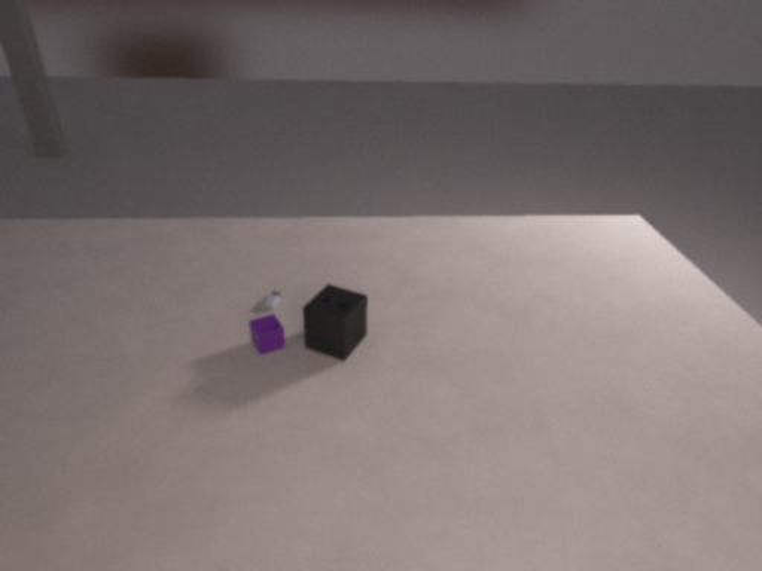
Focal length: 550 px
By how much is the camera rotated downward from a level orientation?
approx. 32 deg
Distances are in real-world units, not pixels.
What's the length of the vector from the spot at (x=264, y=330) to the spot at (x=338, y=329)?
approx. 9.5 centimetres
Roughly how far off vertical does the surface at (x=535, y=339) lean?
approx. 90 deg
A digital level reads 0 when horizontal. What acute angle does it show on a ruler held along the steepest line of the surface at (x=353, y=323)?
approx. 89 deg
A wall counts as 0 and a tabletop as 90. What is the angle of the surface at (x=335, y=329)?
approx. 0 deg
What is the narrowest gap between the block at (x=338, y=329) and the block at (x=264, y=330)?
approx. 2.5 centimetres
